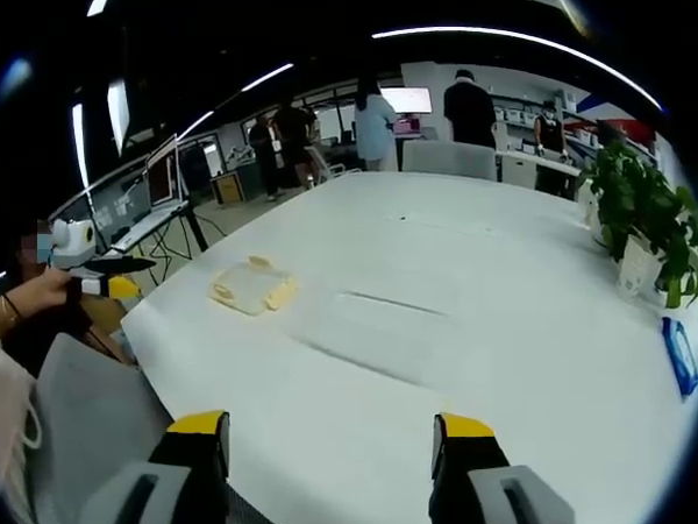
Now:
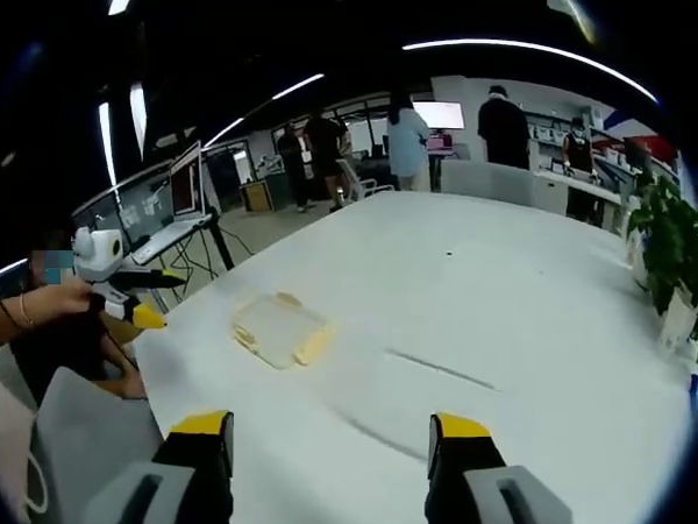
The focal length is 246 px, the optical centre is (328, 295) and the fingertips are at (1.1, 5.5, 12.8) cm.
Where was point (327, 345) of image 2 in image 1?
[294, 293]
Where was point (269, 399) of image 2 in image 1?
[244, 339]
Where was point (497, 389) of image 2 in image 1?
[450, 317]
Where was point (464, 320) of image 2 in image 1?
[420, 268]
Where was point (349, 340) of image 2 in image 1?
[313, 287]
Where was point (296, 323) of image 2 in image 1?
[267, 281]
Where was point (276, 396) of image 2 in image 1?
[250, 336]
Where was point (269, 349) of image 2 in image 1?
[243, 302]
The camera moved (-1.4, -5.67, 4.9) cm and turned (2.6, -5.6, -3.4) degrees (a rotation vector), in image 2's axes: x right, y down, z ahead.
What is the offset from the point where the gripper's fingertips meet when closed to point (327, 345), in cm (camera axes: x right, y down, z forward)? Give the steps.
In image 1: (294, 293)
Lens distortion: small
Without the rotation = (294, 293) rotated by (-2.6, 5.6, 3.4) degrees = (318, 303)
Disparity in y = 303 − 345 = -42 px
Pixels from centre = 303 − 295 = 8 px
Depth = (focal length × move down − pixels from centre × move ahead) / disparity = (246 × (-5.67) − 8 × 4.9) / (-42) = (-1394.82 − 39.2) / (-42) = -1434.02 / (-42) = 34.1 cm
Right of the camera = (x − centre x) × depth / focal length = (327 − 328) × 34.1 / 246 = -0.1 cm
Down from the camera = (y − centre y) × depth / focal length = (345 − 295) × 34.1 / 246 = 6.9 cm
Offset = (right, down, depth) − fingertips = (-0.1, 6.9, 34.1) − (1.1, 5.5, 12.8) = (-1.2, 1.4, 21.3) cm
Would the fingertips close on that exact spot? no
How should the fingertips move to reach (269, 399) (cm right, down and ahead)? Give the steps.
In image 1: (244, 339)
Lens distortion: too large to triangulate
Depth ≈ 27.3 cm
Right of the camera ≈ -7.2 cm
Down from the camera ≈ 12.6 cm
Offset = (right, down, depth) − fingertips = (-7.2, 12.6, 27.3) − (1.1, 5.5, 12.8) = (-8.3, 7.1, 14.5) cm
Would the fingertips close on that exact spot? no
